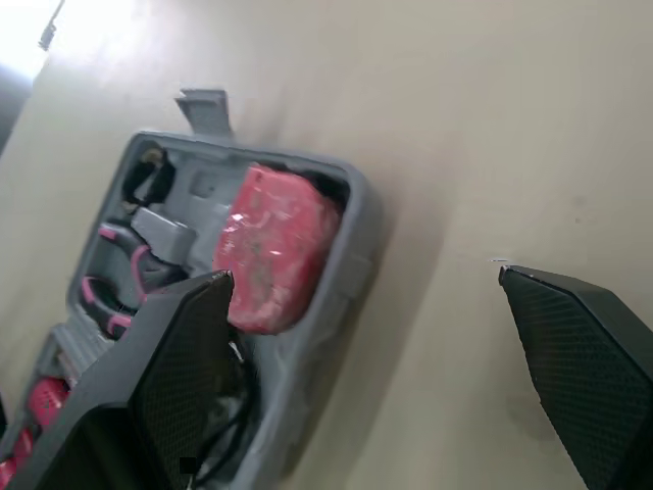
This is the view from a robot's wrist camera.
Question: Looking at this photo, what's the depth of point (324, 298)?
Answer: 12.3 cm

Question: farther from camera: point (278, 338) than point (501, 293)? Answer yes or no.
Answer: Yes

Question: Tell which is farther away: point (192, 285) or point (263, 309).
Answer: Point (263, 309)

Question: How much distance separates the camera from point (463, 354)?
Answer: 10.5 cm

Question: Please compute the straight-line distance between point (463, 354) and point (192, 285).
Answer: 7.0 cm

